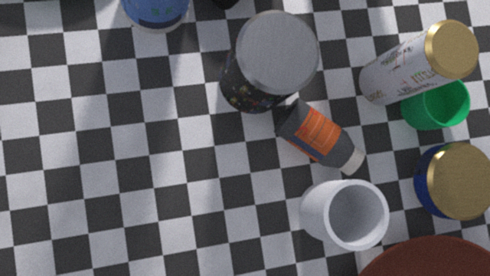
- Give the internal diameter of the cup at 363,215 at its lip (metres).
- 0.056 m
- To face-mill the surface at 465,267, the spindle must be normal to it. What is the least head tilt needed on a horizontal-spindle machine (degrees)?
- 63°
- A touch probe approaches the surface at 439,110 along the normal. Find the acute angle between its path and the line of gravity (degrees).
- 0°
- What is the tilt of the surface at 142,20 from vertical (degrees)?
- 0°
